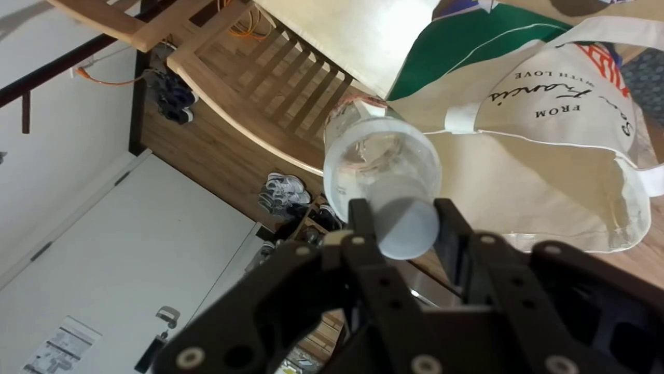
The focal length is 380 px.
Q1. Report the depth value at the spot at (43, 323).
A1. It's about 2.15 m away.

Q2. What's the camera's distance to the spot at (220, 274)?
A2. About 2.51 m from the camera.

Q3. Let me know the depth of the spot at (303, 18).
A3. I'd estimate 0.74 m.

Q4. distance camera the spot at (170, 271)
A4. 2.43 m from the camera.

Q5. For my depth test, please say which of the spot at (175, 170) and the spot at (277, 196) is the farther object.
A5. The spot at (175, 170) is the more distant one.

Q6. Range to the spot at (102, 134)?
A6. The depth is 2.30 m.

